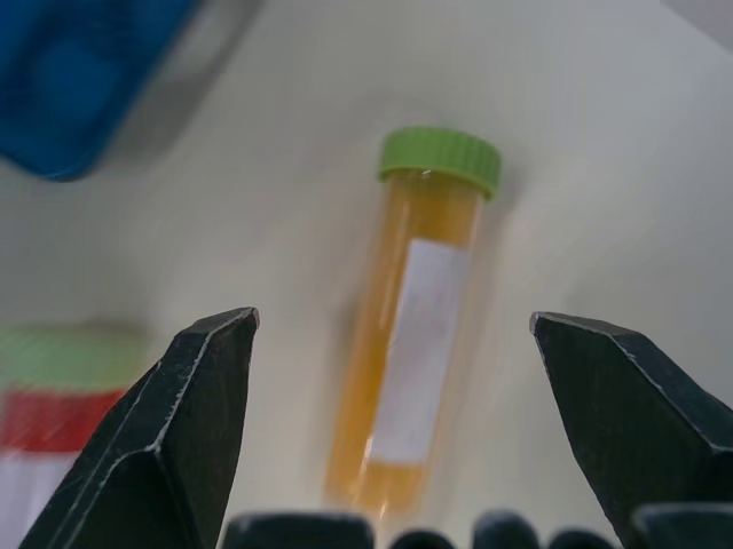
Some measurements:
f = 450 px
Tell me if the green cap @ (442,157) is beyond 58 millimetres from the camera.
yep
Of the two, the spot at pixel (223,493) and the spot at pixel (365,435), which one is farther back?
The more distant is the spot at pixel (365,435).
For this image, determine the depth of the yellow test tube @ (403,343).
Depth: 128 millimetres.
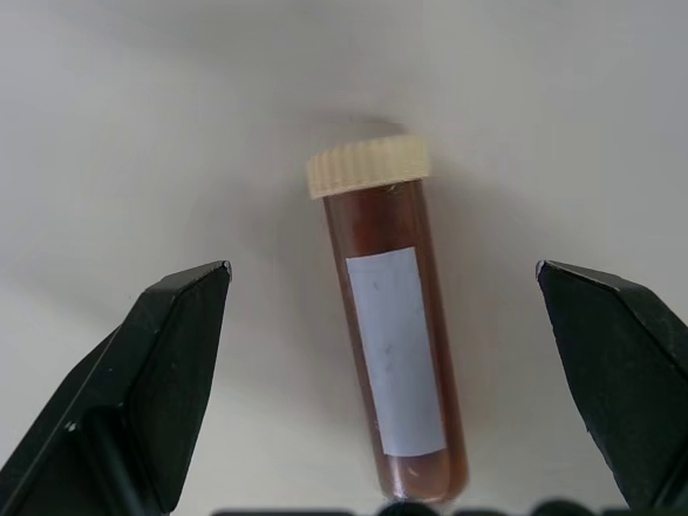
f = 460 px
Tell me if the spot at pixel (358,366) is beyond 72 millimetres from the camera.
yep
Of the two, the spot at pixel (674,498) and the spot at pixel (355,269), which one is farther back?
The more distant is the spot at pixel (355,269).
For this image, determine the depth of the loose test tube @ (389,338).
Depth: 117 millimetres.
